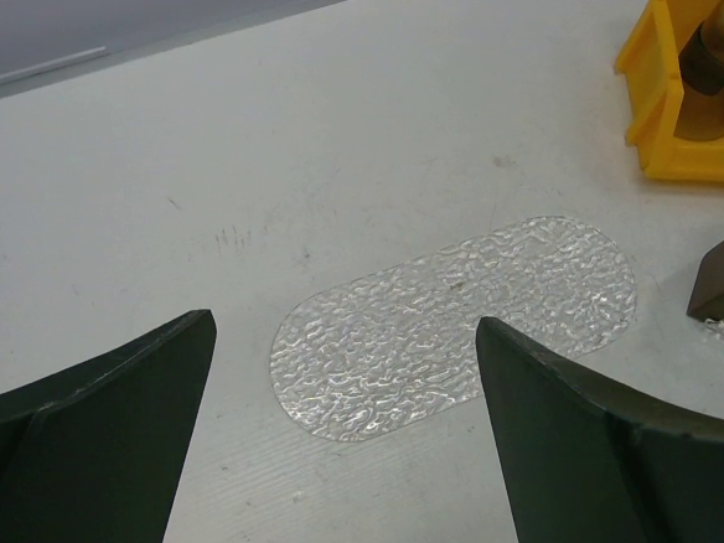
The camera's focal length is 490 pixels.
Out of the surface at (280, 429) and the surface at (309, 252), closest to the camera is the surface at (280, 429).
The camera is separated from the surface at (200, 182) by 44 cm.
The front-to-back separation from the surface at (50, 381) back to the surface at (701, 91) is 31 cm.
